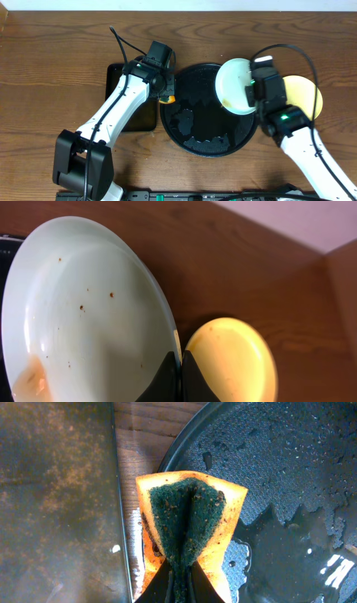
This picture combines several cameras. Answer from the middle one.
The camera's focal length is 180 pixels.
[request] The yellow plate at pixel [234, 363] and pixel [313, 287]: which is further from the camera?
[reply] Looks like pixel [313, 287].
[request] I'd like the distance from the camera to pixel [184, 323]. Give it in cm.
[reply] Its depth is about 32.2 cm.
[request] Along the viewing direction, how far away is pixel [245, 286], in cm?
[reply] Close to 41.5 cm.
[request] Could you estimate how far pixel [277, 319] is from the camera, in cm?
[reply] Its depth is about 41.9 cm.
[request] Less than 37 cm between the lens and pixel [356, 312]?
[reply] no
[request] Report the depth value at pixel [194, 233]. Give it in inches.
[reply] Depth: 16.0 in.
